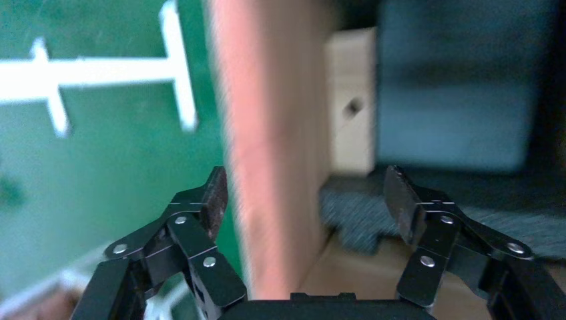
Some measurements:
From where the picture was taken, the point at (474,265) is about 10 centimeters away.
